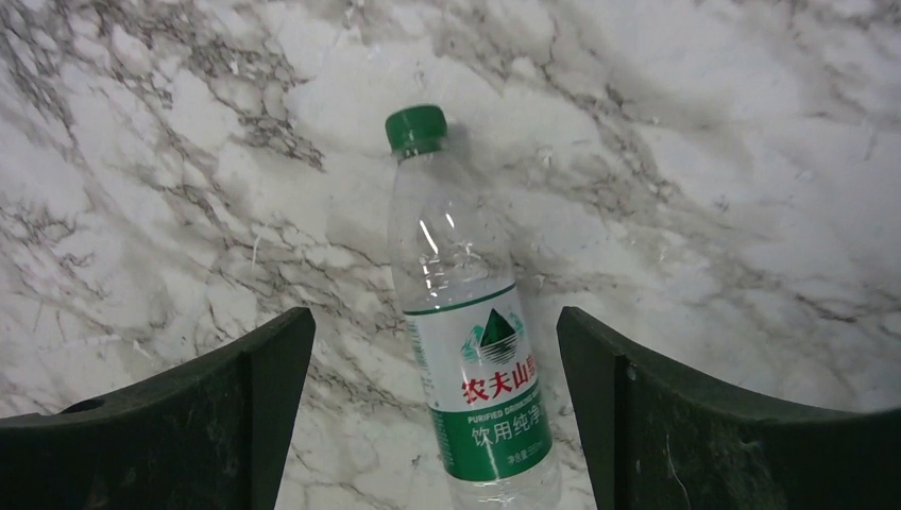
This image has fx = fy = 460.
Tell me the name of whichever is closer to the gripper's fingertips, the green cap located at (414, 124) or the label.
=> The label
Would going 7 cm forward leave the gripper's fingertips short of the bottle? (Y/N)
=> Y
